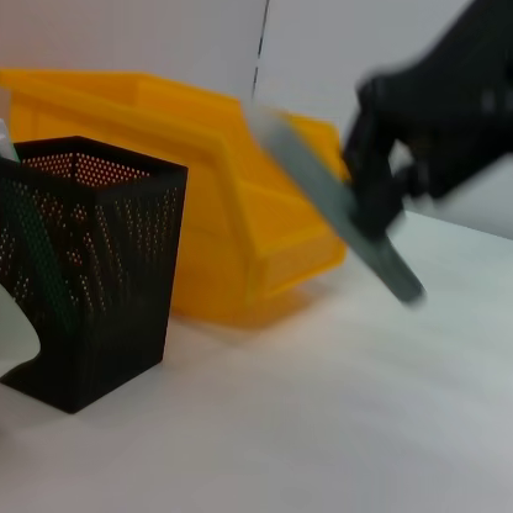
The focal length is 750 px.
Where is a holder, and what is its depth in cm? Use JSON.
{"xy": [80, 266], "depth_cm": 33.1}
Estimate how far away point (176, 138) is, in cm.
43.5
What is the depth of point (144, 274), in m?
0.370
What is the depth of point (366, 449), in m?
0.368
